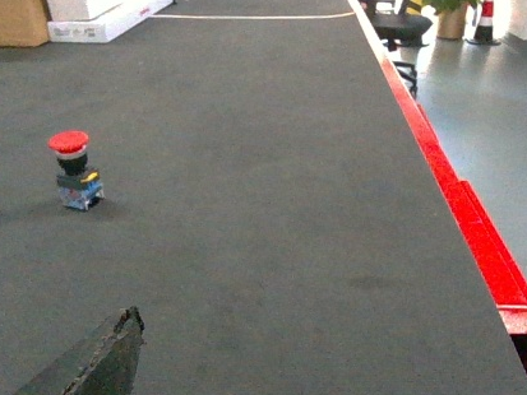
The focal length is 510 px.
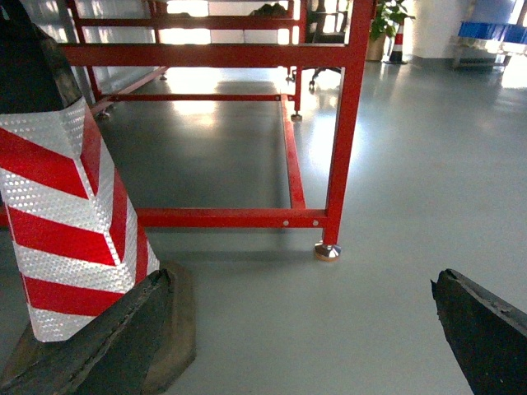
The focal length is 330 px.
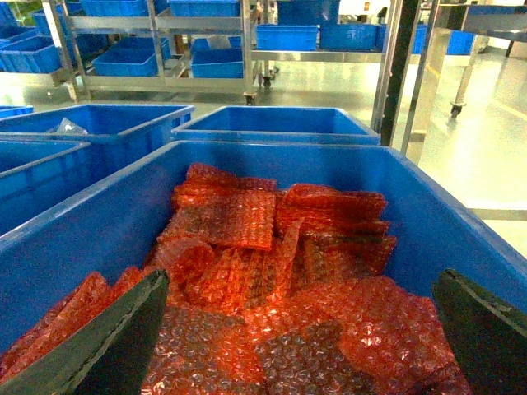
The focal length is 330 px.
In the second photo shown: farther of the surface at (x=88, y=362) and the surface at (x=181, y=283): The surface at (x=181, y=283).
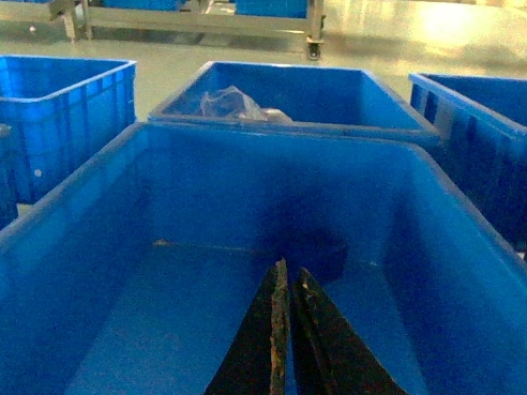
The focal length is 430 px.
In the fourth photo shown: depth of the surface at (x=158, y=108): 0.549 m.
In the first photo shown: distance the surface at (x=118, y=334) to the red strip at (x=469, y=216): 0.515 m.
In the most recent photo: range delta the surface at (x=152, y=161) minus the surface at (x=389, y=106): -0.182 m.
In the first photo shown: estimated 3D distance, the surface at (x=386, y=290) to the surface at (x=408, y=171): 0.241 m.
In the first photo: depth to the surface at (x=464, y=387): 0.345 m.
